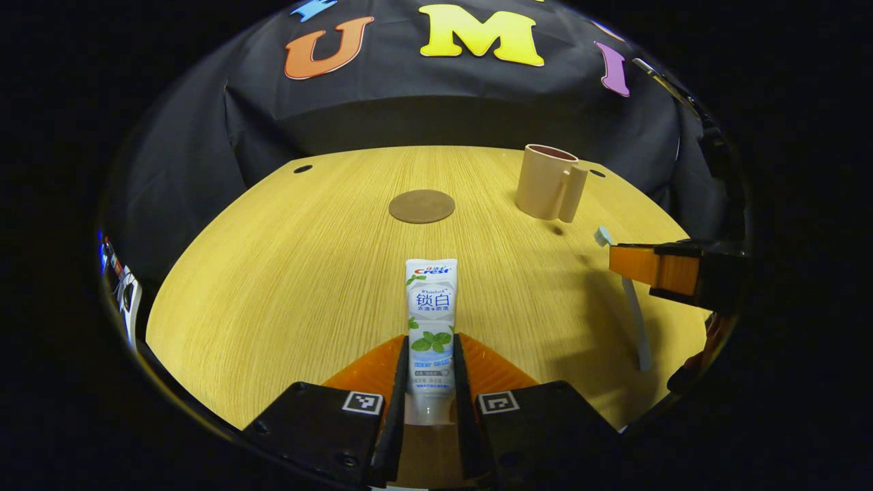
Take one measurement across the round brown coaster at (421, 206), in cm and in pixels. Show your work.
Real span ≈ 8.5 cm
Edges: (388, 206), (455, 206)
Span in the image = 455 − 388 = 67 px
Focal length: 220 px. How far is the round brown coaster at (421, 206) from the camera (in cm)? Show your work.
Distance from the camera = focal length × real span / span in the image = 220 × 8.5 / 67 = 27.9 cm
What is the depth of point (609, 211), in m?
0.280
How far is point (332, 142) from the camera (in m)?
0.464
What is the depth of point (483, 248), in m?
0.211
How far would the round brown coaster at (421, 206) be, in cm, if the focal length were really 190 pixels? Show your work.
Distance from the camera = focal length × real span / span in the image = 190 × 8.5 / 67 = 24.1 cm
